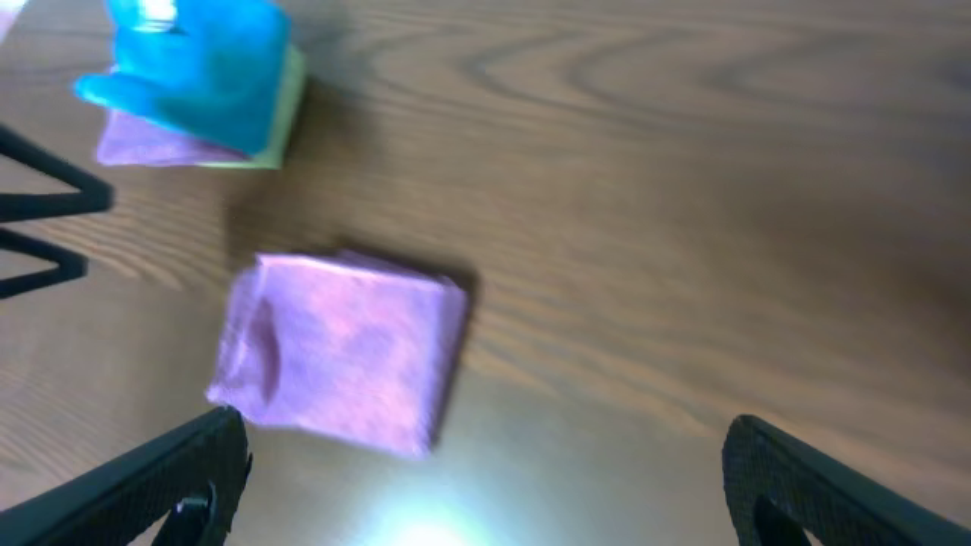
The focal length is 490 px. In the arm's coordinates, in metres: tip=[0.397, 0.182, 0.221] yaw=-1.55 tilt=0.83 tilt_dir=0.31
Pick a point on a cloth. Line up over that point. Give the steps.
Cloth: pixel (193, 81)
Spot straight below the gripper: (593, 453)
Gap right in the image ≈ -0.301 m
Gap up in the image ≈ 0.290 m
Image right, in the arm's axes = (cos(yaw), sin(yaw)) = (cos(-1.55), sin(-1.55)) = (0.021, -1.000)
Image up, in the arm's axes = (-sin(yaw), cos(yaw)) = (1.000, 0.021)
Move = gap right * image right + gap up * image up = -0.301 * (0.021, -1.000) + 0.290 * (1.000, 0.021) = (0.284, 0.307) m
Target = tip + move = (0.397, 0.182) + (0.284, 0.307) = (0.681, 0.489) m
Length of the move = sqrt(0.284^2 + 0.307^2) = 0.418 m
Lined up before moving (within 0.02 m)? 0.418 >= 0.02, so no
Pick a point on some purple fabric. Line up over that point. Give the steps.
Purple fabric: pixel (342, 331)
Spot straight below the gripper: (593, 453)
Gap right in the image ≈ -0.156 m
Gap up in the image ≈ 0.076 m
Image right, in the arm's axes = (cos(yaw), sin(yaw)) = (cos(-1.55), sin(-1.55)) = (0.021, -1.000)
Image up, in the arm's axes = (-sin(yaw), cos(yaw)) = (1.000, 0.021)
Move = gap right * image right + gap up * image up = -0.156 * (0.021, -1.000) + 0.076 * (1.000, 0.021) = (0.073, 0.158) m
Target = tip + move = (0.397, 0.182) + (0.073, 0.158) = (0.470, 0.340) m
Length of the move = sqrt(0.073^2 + 0.158^2) = 0.174 m
Lined up before moving (within 0.02 m)? 0.174 >= 0.02, so no
